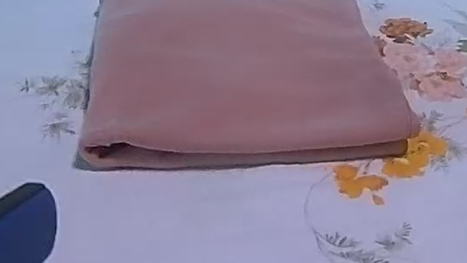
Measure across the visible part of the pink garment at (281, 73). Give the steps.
Real span ~ 24.2 cm
Edges: (90, 73), (393, 73)
Apparent span = 393 - 90 = 303 px
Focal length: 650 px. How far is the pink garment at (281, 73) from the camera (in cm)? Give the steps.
Distance = focal length * real span / apparent span = 650 * 24.2 / 303 = 51.9 cm
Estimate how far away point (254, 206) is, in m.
0.418
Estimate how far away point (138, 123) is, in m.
0.443
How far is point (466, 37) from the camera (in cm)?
66.6
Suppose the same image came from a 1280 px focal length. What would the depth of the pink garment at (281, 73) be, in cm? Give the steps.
Distance = focal length * real span / apparent span = 1280 * 24.2 / 303 = 102.2 cm
